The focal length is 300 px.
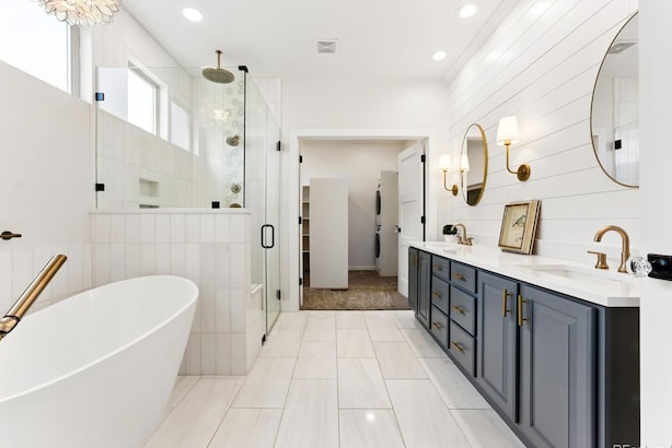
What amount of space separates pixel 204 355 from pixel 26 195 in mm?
1405

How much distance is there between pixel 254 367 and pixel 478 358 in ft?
5.01

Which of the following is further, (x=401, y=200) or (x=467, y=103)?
(x=401, y=200)

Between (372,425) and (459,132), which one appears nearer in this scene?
(372,425)

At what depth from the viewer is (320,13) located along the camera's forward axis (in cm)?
251

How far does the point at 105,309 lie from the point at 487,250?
270 cm

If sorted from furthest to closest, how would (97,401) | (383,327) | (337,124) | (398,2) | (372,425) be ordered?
1. (337,124)
2. (383,327)
3. (398,2)
4. (372,425)
5. (97,401)

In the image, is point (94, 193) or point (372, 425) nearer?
point (372, 425)

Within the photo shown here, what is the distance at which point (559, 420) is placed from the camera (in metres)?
1.13

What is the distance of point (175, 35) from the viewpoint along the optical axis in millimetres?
2830

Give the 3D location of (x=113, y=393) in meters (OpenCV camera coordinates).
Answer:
(-0.76, 0.58, 1.03)

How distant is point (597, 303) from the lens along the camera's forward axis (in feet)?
3.25

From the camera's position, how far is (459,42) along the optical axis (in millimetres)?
2909

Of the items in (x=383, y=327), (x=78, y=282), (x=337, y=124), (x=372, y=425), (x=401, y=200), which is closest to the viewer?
(x=372, y=425)

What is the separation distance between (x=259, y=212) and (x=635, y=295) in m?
2.43

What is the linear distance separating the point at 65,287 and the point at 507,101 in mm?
3438

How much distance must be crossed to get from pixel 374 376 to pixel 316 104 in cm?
299

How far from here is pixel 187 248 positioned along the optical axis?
82.5 inches

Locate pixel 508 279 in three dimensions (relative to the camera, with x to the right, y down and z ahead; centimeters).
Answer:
(85, 27, 149)

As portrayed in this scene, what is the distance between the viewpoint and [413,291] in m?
3.12

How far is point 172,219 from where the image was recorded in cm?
210

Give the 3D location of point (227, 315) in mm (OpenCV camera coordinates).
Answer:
(-760, 637, 2098)

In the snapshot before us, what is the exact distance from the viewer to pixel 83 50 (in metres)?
2.19
